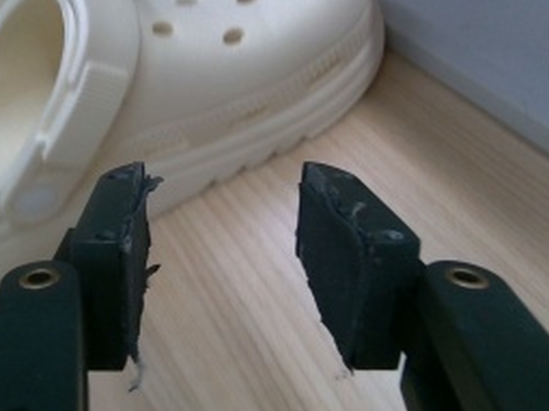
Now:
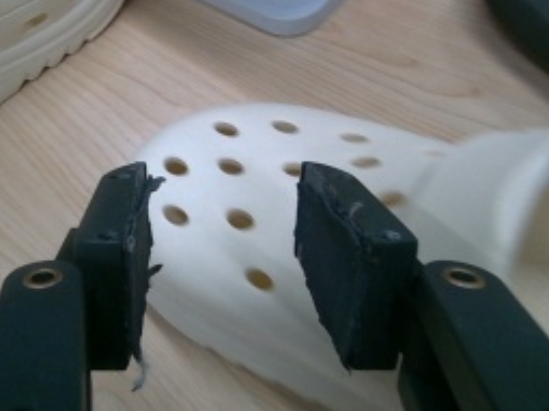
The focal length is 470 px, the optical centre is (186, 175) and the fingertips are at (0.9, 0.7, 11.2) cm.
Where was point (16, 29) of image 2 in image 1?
[223, 123]
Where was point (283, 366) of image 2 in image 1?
out of view
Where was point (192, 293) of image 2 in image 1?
out of view
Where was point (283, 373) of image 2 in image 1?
out of view
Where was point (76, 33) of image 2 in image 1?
[296, 130]
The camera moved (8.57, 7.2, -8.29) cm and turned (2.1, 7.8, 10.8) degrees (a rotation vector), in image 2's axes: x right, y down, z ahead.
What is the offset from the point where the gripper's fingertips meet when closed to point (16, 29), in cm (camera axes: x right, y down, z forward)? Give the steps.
Match in image 1: (223, 123)
Lens distortion: small
With the camera's turn undone = (223, 123) rotated by (-2.1, -7.8, -10.8) degrees = (151, 140)
Disparity in x = 151 - 16 = 135 px
Pixels from centre = 151 - 186 = -35 px
Depth = (focal length * move right - pixels from centre * move ahead) / disparity = (470 * 8.57 - (-35) * (-8.29)) / 135 = (4027.9 - 290.15) / 135 = 3737.75 / 135 = 27.7 cm
Right of the camera = (x - centre x) * depth / focal length = (16 - 186) * 27.7 / 470 = -10.0 cm
Down from the camera = (y - centre y) * depth / focal length = (29 - 175) * 27.7 / 470 = -8.6 cm
From the fingertips = (right, down, depth) - fingertips = (-10.0, -8.6, 27.7) - (0.9, 0.7, 11.2) = (-10.9, -9.3, 16.5) cm
Is that point where the fingertips would close? no
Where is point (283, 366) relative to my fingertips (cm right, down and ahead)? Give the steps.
Match in image 1: out of view, so can't triangulate
Estimated depth ~ 16.6 cm
Right of the camera = (x - centre x) * depth / focal length = (283 - 186) * 16.6 / 470 = 3.4 cm
Down from the camera = (y - centre y) * depth / focal length = (366 - 175) * 16.6 / 470 = 6.7 cm
From the fingertips = (right, down, depth) - fingertips = (3.4, 6.7, 16.6) - (0.9, 0.7, 11.2) = (2.5, 6.0, 5.4) cm
Is that point where the fingertips would close? no
